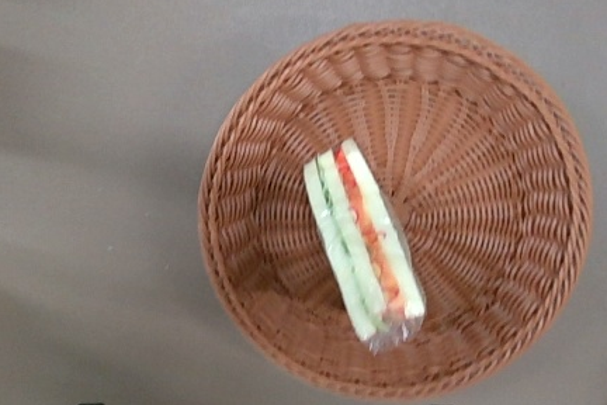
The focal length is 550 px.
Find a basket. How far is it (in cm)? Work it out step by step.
Location: (470, 142)
Edge pixels: (200, 210), (590, 210)
Size in the image = 590 − 200 = 390 px
True size ≈ 28.9 cm
Distance from the camera = focal length × true size / size in the image = 550 × 28.9 / 390 = 40.8 cm
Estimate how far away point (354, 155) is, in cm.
40.8
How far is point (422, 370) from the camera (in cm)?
45.4
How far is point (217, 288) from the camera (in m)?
0.432
